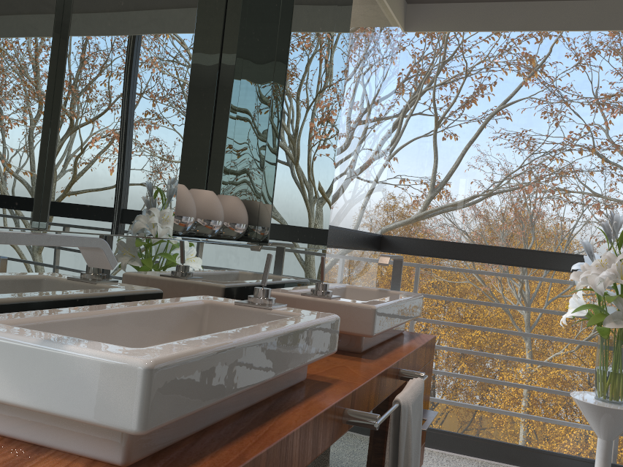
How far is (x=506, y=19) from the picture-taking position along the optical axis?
330 cm

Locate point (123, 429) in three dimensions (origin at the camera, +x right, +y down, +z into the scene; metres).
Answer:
(-0.22, 0.23, 0.75)

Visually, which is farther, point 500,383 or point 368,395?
point 500,383

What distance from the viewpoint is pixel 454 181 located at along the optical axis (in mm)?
5616

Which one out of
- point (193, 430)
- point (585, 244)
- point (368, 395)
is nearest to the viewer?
point (193, 430)

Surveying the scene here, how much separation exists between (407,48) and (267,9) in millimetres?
4430

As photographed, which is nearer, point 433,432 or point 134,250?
point 134,250

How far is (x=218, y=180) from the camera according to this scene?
2.06 m

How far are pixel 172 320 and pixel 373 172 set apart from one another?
3835mm

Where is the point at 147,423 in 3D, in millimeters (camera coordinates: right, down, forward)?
(-188, 219, 749)

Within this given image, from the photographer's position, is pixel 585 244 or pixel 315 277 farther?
pixel 585 244

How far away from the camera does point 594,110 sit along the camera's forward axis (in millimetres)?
18254

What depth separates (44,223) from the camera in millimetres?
1107

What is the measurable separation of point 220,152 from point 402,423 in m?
1.03

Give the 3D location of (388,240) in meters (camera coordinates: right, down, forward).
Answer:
(0.42, 0.04, 3.50)

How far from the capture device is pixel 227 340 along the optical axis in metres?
0.95

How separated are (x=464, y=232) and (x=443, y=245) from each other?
101 ft

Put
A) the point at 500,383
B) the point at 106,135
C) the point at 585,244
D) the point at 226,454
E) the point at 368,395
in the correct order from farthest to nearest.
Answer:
the point at 500,383 > the point at 585,244 > the point at 368,395 > the point at 106,135 > the point at 226,454

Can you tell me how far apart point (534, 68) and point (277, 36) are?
14.9m

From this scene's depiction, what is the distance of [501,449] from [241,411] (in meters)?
2.51

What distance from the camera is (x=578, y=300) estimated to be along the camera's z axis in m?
2.75

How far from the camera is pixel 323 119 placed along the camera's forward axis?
234 centimetres

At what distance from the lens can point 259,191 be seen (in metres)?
2.01
